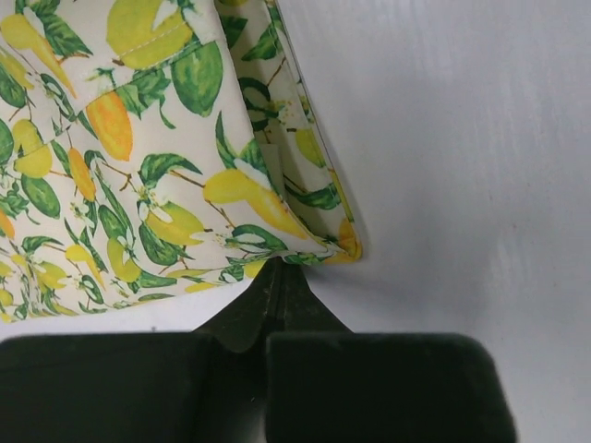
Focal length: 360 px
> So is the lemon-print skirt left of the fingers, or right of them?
left
